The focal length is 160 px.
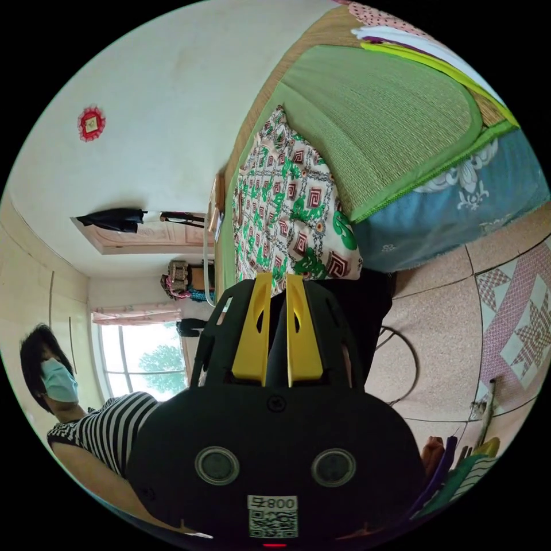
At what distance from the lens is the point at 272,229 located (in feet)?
1.280

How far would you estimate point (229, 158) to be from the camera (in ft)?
3.000

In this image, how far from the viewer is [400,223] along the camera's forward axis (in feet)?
0.551

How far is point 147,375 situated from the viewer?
2.304 meters

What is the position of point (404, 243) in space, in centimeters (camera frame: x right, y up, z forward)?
(20.1, 5.8, 20.4)

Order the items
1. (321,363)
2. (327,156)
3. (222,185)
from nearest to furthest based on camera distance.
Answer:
1. (321,363)
2. (327,156)
3. (222,185)

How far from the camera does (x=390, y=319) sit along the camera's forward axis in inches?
23.77

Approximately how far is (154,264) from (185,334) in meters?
1.416

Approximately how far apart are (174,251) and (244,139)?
1.999 meters

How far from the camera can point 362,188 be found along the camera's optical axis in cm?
17.7

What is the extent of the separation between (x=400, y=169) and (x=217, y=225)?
1.197 metres

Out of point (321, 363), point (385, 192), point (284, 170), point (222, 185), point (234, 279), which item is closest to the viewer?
point (321, 363)

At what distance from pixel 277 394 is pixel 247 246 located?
56.0cm

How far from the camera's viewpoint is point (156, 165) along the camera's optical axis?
0.783 metres

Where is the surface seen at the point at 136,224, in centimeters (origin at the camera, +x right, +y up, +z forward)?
(-139.5, 55.1, 118.3)

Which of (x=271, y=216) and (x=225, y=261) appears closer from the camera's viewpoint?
(x=271, y=216)

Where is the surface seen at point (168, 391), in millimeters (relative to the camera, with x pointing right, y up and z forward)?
(-2266, -2307, 2417)

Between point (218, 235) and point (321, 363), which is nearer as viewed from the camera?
point (321, 363)

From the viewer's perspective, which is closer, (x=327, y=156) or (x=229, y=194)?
(x=327, y=156)

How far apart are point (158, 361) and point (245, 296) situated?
149.22 inches

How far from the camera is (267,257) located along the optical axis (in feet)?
1.363

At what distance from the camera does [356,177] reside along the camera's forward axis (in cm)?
18.4
